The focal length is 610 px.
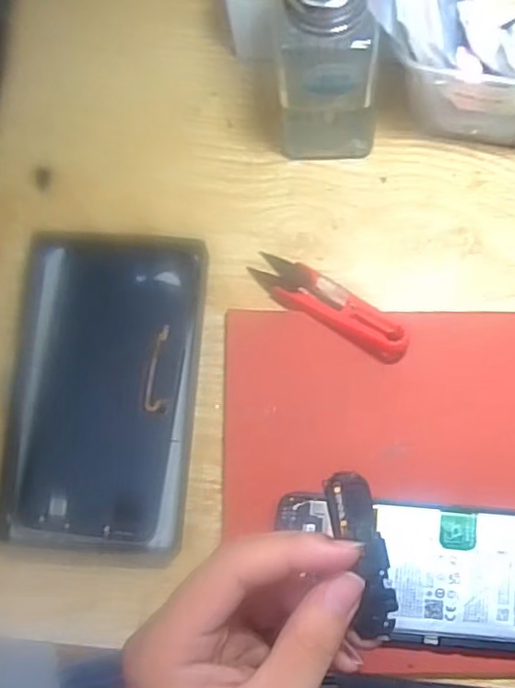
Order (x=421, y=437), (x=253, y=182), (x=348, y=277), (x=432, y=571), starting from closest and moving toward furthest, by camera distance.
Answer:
(x=432, y=571), (x=421, y=437), (x=348, y=277), (x=253, y=182)

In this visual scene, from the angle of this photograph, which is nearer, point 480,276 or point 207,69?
point 480,276

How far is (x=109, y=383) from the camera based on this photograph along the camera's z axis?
0.348 metres

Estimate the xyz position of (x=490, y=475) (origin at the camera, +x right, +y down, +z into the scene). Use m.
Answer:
(0.127, 0.071, 0.312)

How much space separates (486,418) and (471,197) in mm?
135

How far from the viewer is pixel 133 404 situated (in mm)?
344

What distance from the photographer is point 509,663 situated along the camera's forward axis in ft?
0.904

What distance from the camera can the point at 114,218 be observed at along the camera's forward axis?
1.297 feet

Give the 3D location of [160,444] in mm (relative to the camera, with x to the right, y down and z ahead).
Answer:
(-52, 57, 338)

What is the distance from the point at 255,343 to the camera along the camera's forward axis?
0.354 metres

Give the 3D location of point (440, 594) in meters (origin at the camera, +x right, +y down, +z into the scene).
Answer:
(0.093, 0.128, 0.284)

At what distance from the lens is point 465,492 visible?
0.311 metres

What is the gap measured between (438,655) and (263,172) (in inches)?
11.56

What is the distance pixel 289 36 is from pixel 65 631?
31.8 cm

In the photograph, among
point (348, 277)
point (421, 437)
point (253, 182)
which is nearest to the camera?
point (421, 437)

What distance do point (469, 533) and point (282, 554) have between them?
12.8cm

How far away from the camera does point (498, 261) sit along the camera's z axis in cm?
35.6

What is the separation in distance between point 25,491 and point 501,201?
1.041 feet

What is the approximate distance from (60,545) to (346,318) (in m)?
0.199

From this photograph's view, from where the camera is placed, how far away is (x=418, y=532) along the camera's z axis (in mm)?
296

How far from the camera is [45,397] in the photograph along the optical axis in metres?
0.348

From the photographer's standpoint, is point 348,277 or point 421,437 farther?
point 348,277

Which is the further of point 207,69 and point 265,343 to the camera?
point 207,69
